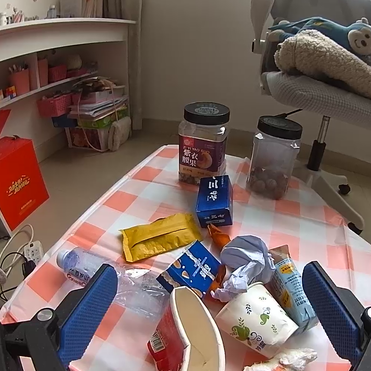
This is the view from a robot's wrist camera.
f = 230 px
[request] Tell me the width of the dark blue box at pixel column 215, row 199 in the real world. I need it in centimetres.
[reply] 6.2
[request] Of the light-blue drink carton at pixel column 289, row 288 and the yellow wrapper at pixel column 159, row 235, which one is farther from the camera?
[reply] yellow wrapper
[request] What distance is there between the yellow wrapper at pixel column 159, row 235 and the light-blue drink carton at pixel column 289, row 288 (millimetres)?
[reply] 216
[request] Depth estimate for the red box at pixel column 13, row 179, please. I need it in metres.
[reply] 0.643
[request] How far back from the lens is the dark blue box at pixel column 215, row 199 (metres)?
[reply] 0.401
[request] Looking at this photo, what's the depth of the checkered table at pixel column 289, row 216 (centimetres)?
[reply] 44.3
